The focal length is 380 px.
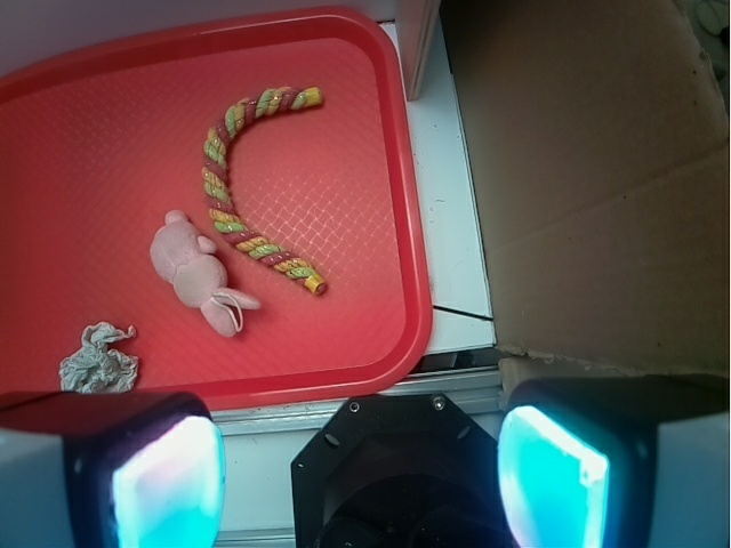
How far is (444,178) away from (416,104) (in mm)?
65

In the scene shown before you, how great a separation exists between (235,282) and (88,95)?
21.5 cm

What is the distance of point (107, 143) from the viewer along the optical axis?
30.4cm

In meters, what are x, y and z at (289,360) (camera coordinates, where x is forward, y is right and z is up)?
(0.286, -0.044, -0.061)

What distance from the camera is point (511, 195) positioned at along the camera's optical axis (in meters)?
0.226

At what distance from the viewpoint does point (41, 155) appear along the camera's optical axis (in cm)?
30.6

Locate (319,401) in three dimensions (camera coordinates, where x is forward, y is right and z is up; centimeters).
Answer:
(28.3, -2.1, -9.2)

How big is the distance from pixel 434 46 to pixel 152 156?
250 millimetres

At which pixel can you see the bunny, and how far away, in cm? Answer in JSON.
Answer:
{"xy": [192, 270], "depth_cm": 25.4}

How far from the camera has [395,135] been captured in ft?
0.939

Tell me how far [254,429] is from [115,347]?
0.128 m

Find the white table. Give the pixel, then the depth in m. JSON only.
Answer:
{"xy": [451, 204], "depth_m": 0.292}

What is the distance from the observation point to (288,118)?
29.9 cm

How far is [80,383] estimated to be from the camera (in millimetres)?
269

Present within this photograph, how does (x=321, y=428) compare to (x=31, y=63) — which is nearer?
(x=321, y=428)

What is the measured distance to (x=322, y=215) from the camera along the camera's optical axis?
29.3cm

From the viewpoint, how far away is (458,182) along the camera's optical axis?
0.963 feet
